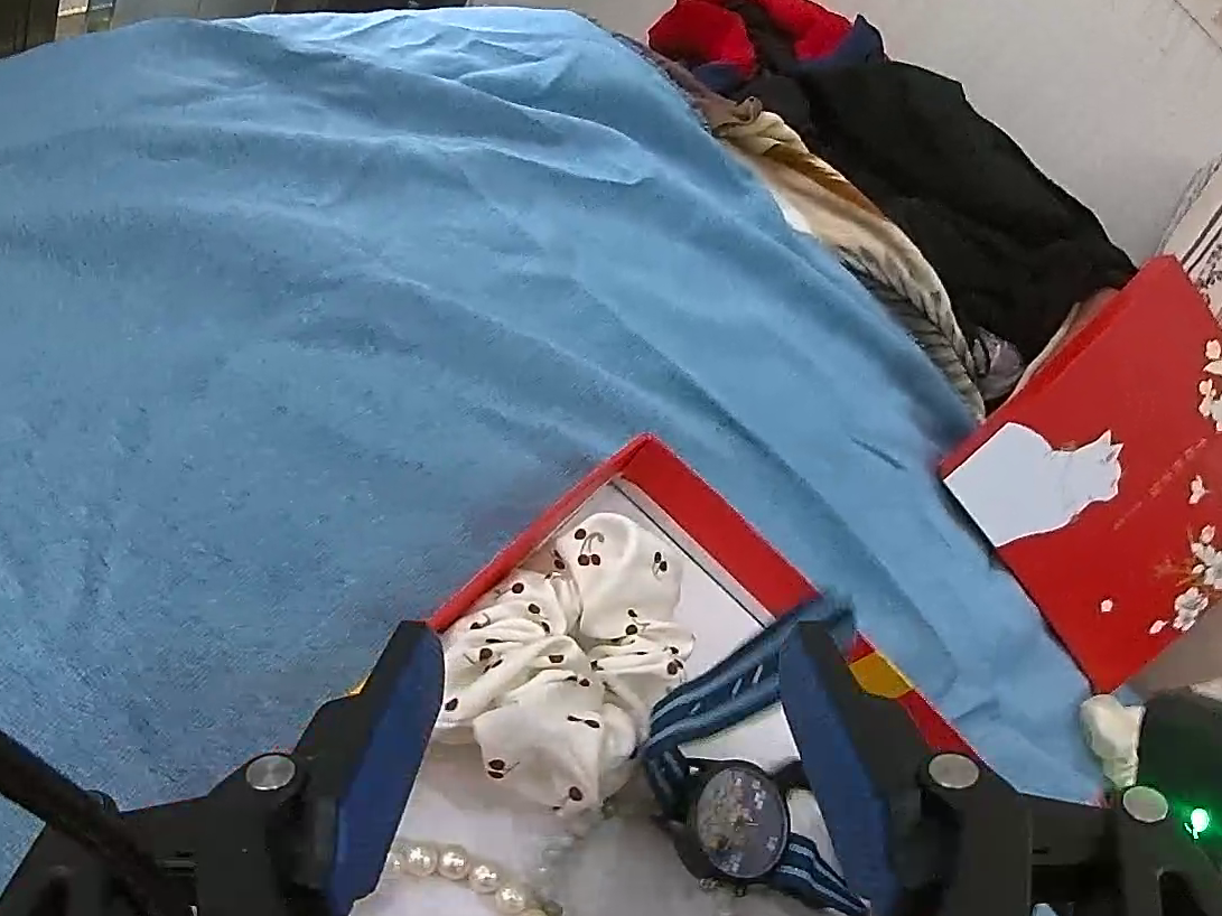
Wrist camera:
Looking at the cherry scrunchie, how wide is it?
5.3 cm
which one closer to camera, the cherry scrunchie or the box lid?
The cherry scrunchie
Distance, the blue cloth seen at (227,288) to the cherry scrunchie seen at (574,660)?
17.2 cm
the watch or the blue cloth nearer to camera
The watch
